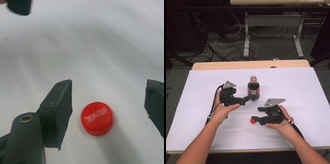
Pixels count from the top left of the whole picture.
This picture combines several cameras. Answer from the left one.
Confirm or deny: the red cap at pixel (97, 118) is wider than 0.6 in. (Y/N) -> Y
Tell me the distance from the viewpoint to the red cap at pixel (97, 118). -> about 5.2 in
